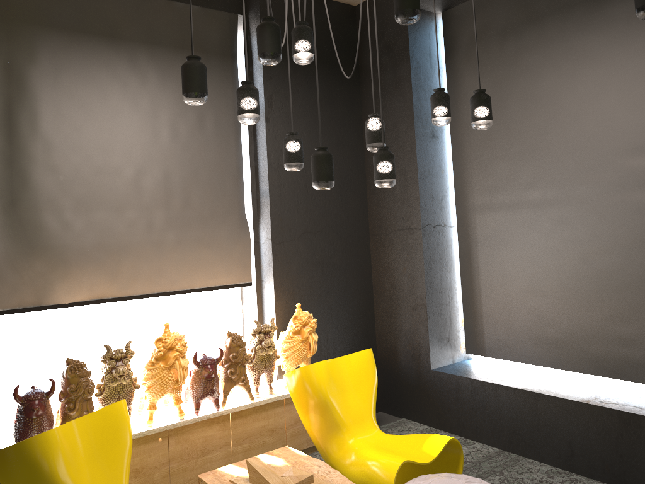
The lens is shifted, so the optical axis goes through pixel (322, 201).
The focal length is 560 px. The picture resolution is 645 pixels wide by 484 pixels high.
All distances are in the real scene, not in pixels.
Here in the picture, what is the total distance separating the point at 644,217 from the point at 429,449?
211 centimetres

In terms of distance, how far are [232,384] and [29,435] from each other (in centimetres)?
130

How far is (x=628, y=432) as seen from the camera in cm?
347

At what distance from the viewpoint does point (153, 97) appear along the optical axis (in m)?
4.43

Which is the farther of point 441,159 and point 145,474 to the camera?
point 441,159

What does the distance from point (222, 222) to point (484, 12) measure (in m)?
2.88

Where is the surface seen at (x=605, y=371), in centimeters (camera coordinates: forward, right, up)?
(401, 203, -122)

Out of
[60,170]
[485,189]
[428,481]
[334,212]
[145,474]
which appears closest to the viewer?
[428,481]

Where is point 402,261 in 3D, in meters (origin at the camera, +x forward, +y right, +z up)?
(5.03, 0.72, -0.54)

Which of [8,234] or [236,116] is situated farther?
[236,116]

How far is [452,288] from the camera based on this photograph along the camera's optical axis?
5016 mm

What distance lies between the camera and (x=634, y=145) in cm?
383

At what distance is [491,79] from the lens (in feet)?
15.6

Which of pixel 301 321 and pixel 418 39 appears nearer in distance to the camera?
pixel 301 321

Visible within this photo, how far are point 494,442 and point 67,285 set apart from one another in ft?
11.1

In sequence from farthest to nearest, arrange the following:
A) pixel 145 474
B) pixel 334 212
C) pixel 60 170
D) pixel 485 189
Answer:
1. pixel 334 212
2. pixel 485 189
3. pixel 60 170
4. pixel 145 474

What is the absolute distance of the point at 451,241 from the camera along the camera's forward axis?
5.06m

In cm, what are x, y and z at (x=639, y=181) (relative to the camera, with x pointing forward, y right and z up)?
(381, 217, 14)

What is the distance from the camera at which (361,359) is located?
152 inches

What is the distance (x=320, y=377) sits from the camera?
3.56 meters

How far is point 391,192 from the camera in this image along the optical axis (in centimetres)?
514

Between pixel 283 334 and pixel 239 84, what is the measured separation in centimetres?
225

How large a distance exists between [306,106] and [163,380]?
2.64 metres
